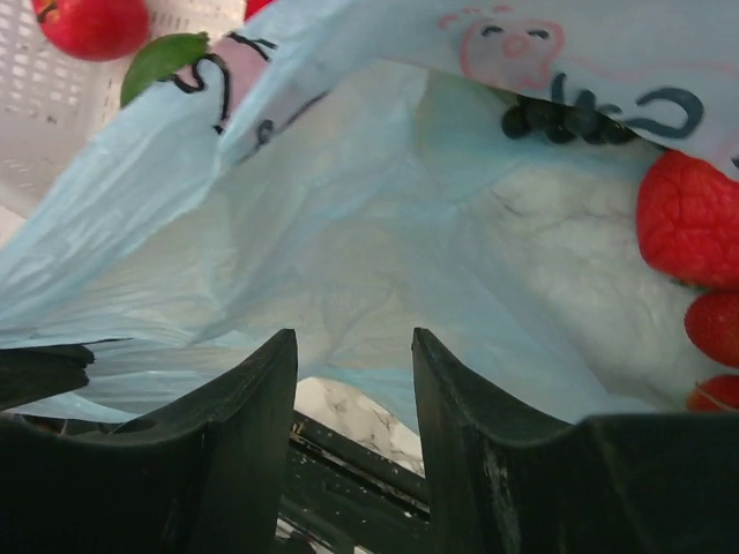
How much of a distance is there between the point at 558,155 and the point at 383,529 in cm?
27.9

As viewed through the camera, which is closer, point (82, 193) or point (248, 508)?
point (248, 508)

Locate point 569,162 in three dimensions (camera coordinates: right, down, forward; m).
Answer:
(0.113, -0.067, 0.259)

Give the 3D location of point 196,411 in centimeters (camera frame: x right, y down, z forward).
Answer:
(-3.2, 2.4, 8.2)

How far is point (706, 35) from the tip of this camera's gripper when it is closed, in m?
0.156

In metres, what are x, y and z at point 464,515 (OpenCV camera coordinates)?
(0.012, 0.032, 0.061)

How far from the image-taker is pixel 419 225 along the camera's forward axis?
298 millimetres

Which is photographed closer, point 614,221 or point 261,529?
point 261,529

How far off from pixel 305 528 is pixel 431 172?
28.5 cm

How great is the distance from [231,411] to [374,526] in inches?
11.58

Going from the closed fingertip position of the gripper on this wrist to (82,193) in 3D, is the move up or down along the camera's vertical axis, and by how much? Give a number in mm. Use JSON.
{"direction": "up", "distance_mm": 40}

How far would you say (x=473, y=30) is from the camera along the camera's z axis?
15.1 cm

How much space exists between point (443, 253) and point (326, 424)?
0.513 feet

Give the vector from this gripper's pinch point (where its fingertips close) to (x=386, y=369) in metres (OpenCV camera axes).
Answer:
(0.016, 0.044, 0.171)

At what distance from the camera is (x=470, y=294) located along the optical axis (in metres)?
0.290

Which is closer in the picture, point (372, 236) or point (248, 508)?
point (248, 508)

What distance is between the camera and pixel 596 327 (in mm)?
258

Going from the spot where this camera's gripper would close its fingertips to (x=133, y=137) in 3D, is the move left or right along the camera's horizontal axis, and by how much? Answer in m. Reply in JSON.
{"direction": "left", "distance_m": 0.051}

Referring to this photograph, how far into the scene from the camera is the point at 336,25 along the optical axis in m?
0.120

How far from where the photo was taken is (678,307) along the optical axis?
0.788 feet

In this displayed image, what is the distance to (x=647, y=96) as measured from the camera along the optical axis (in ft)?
0.567

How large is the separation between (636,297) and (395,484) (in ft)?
0.661

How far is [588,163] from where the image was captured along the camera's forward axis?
0.255m

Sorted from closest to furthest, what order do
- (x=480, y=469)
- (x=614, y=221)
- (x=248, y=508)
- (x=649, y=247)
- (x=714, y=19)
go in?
(x=480, y=469), (x=248, y=508), (x=714, y=19), (x=649, y=247), (x=614, y=221)

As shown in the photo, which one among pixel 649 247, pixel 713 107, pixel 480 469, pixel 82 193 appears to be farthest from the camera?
pixel 649 247

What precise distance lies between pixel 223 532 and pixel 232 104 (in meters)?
0.093

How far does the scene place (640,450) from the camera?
0.106 ft
